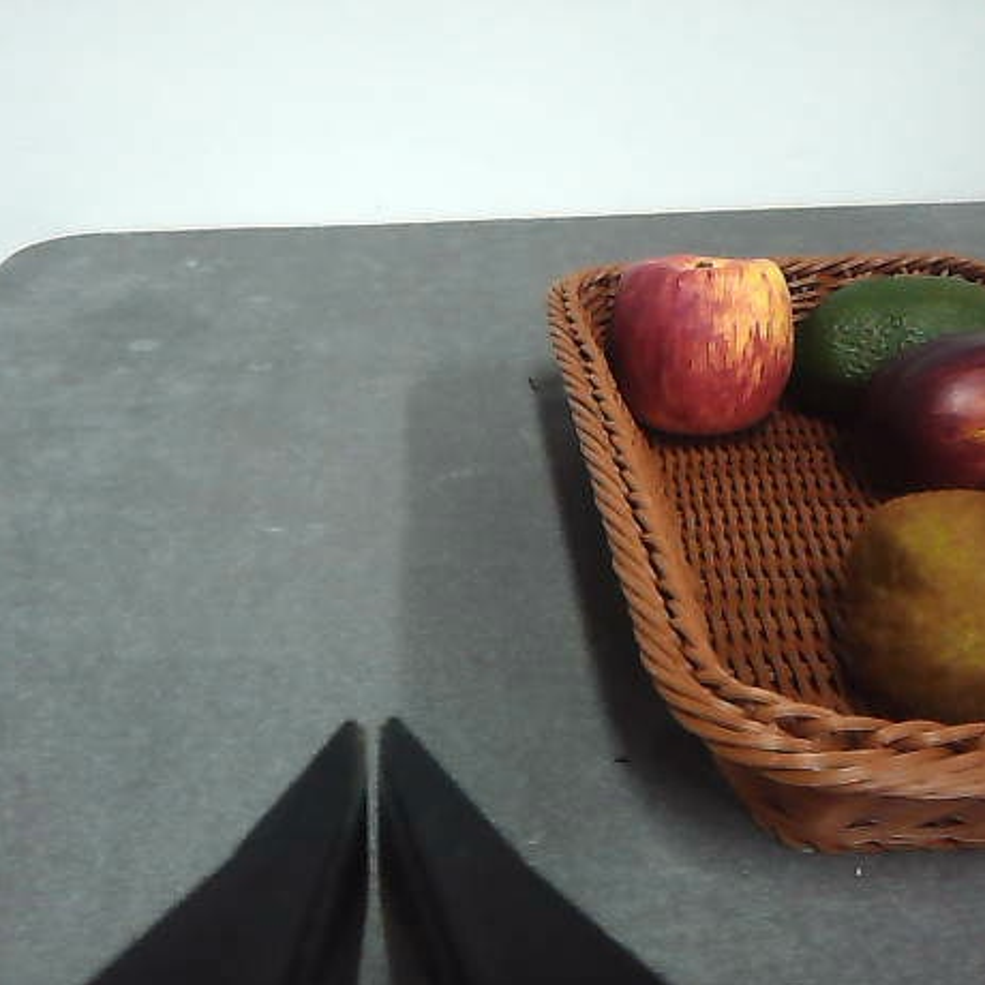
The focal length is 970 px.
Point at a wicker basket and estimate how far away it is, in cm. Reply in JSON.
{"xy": [731, 529], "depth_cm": 34.5}
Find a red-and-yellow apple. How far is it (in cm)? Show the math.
Position in the image: (703, 332)
Edge pixels: (700, 258), (700, 433)
Size in pixels = 433 − 258 = 175 px
Actual size ≈ 6.7 cm
Depth = focal length × actual size / size in pixels = 970 × 6.7 / 175 = 37.1 cm
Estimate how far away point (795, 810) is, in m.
0.223
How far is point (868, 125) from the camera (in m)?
0.666
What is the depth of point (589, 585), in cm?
33.8
